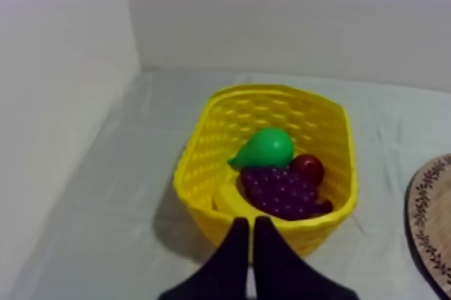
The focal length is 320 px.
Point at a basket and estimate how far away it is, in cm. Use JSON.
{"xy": [246, 108], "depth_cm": 43.9}
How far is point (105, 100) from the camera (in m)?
0.55
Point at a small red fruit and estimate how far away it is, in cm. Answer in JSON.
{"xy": [305, 165], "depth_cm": 40.4}
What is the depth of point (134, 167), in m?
0.47
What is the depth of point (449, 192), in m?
0.40
